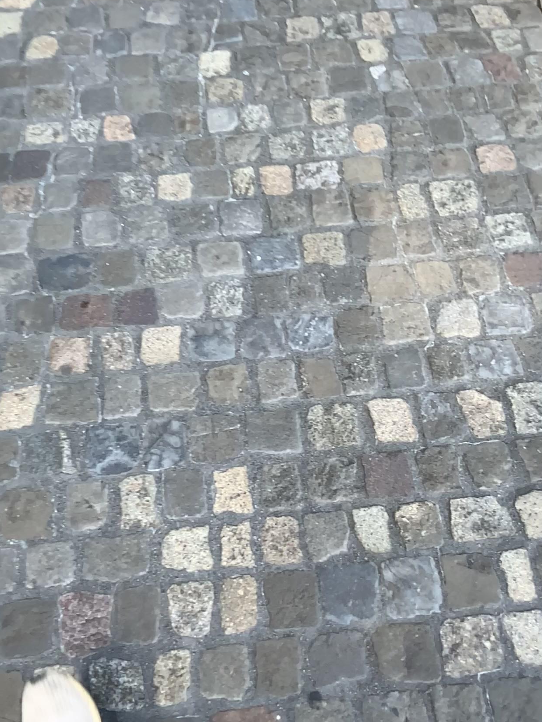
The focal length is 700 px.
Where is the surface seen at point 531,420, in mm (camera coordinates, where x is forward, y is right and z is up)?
(1376, 510, -118)

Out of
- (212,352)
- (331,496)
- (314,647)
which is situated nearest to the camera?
(314,647)

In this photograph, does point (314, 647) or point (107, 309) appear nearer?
point (314, 647)

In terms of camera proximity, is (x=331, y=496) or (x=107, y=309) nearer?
(x=331, y=496)

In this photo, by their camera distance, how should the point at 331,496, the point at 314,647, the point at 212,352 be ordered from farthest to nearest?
the point at 212,352
the point at 331,496
the point at 314,647

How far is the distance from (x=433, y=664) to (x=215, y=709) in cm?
37

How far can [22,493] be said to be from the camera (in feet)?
4.27

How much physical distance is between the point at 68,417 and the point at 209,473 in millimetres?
303

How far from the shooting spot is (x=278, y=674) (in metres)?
1.16

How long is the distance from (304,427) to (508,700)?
1.89 feet

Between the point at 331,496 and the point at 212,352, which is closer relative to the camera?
the point at 331,496

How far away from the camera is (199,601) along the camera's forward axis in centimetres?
121

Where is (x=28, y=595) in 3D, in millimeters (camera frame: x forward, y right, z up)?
(1216, -423, -410)

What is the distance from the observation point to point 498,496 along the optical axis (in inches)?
51.5

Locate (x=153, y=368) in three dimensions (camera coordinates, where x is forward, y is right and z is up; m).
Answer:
(1.42, -0.24, -0.02)

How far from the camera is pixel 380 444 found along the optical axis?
4.46ft

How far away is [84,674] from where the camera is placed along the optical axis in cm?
116

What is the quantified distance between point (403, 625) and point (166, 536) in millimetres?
442

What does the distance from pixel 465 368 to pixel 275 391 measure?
395 mm

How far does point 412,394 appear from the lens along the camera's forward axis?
1.41 metres

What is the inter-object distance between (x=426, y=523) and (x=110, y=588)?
1.90 ft

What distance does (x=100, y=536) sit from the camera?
1.27 meters

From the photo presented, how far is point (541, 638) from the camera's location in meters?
1.19
